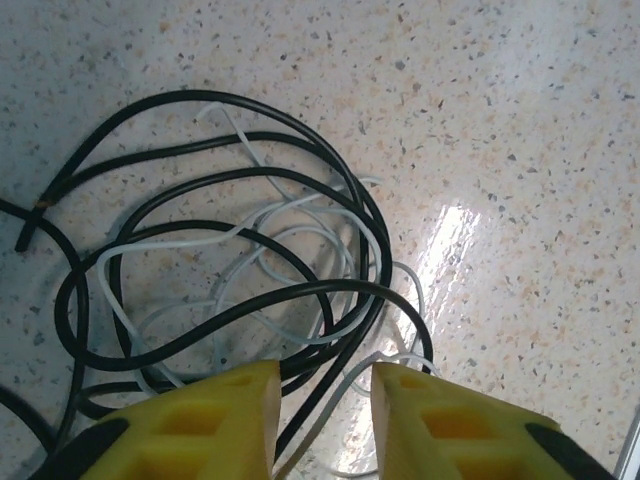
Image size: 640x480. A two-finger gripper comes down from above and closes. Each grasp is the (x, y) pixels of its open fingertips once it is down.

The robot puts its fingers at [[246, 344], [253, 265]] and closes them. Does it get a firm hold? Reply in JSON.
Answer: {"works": true}

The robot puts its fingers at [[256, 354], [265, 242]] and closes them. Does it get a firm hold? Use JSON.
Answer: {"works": true}

